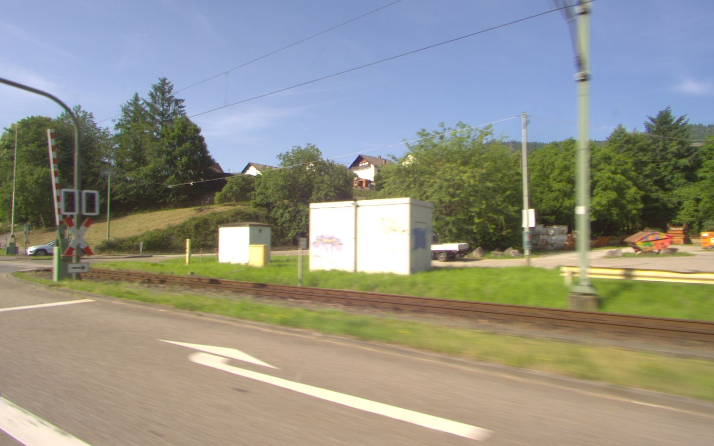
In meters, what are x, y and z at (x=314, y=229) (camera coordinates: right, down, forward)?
(-1.98, 0.29, 18.68)

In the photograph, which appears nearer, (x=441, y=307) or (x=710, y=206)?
(x=441, y=307)

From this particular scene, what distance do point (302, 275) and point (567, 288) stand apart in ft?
30.6

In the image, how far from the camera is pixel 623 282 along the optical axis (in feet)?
38.5

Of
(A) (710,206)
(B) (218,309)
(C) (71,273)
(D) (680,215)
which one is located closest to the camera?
(B) (218,309)

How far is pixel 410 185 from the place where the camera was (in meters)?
41.1

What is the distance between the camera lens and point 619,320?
26.2 ft

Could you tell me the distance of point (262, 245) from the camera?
20.2 metres

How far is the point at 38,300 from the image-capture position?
9612mm

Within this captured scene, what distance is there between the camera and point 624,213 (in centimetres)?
5387

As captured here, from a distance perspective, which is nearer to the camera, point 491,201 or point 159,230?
point 491,201

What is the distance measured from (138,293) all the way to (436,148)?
3066 centimetres

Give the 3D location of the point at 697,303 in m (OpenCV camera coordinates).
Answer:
(8.34, 1.90, 9.84)

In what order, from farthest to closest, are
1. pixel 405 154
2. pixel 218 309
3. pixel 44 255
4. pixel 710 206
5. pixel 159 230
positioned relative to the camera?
pixel 710 206 → pixel 159 230 → pixel 405 154 → pixel 44 255 → pixel 218 309

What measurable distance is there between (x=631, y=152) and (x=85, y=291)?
2760 inches

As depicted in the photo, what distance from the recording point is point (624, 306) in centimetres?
1028

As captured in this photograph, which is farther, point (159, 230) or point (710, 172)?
point (710, 172)

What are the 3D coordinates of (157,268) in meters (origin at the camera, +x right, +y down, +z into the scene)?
(-10.63, 2.33, 21.51)

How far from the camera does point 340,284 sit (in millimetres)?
15405

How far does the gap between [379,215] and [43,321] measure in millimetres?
11800

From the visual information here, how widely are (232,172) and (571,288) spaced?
221 feet

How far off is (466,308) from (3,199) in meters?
65.0

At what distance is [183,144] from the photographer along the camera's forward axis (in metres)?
63.5
